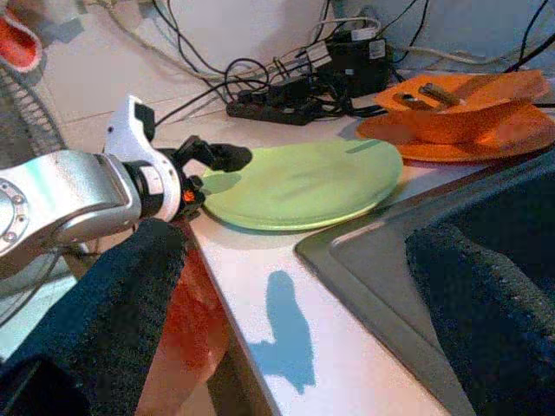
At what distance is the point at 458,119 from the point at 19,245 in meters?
0.404

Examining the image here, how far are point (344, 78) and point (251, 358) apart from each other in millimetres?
555

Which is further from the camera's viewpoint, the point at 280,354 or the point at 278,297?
the point at 278,297

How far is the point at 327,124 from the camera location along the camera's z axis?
603 mm

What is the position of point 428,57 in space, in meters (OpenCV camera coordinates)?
(0.292, -0.275, 0.652)

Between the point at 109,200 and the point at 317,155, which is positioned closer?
the point at 109,200

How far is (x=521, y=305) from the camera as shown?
0.063 metres

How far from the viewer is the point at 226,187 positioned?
410 mm

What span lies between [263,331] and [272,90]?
0.494m

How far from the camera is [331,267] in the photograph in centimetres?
25.7

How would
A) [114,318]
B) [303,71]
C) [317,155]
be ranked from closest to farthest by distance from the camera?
[114,318], [317,155], [303,71]

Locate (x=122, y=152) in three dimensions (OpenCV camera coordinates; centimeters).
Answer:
(-13.3, -4.5, 30.6)

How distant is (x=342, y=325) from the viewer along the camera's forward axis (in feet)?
0.688

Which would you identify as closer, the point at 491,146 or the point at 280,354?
the point at 280,354

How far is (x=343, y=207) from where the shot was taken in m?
0.313

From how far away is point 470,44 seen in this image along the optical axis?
0.565 m

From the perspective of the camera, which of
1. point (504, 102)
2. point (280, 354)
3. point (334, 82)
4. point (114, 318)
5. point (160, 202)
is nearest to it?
point (114, 318)

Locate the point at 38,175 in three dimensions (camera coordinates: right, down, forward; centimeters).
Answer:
(-14.6, -1.7, 21.6)

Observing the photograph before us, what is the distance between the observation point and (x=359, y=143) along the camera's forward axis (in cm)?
43.9

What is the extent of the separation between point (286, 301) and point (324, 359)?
0.176ft

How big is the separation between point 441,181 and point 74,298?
350 millimetres

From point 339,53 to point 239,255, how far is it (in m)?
0.588

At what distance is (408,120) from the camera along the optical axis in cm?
40.7
